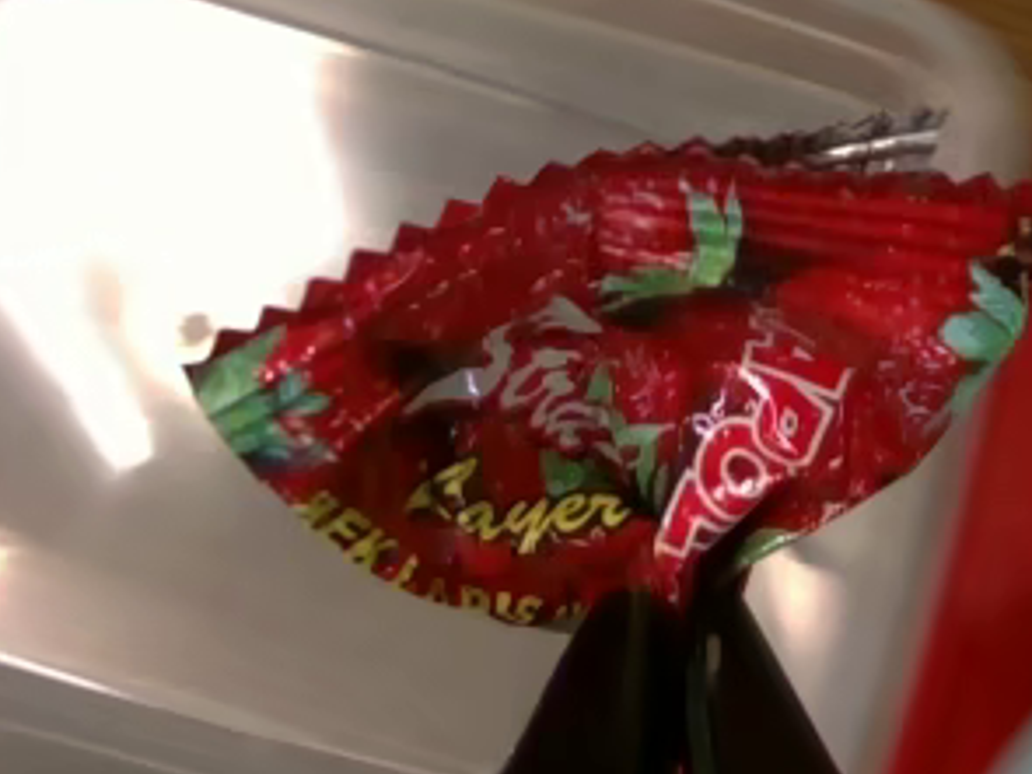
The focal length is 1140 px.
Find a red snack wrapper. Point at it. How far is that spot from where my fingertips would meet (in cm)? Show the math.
Where the fingertips would meet: at (670, 647), depth: about 9.5 cm
Red snack wrapper: at (645, 362), depth: about 9.9 cm
Forward = object depth - fingertip depth = 9.9 - 9.5 = 0.4 cm
Right of the fingertips: about -0.2 cm
Down from the fingertips: about -2.4 cm
Distance = sqrt(forward^2 + right^2 + down^2) = sqrt(0.4^2 + (-0.2)^2 + (-2.4)^2) = 2.4 cm
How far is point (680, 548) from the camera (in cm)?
9.2
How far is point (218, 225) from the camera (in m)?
0.274
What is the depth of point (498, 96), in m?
0.280
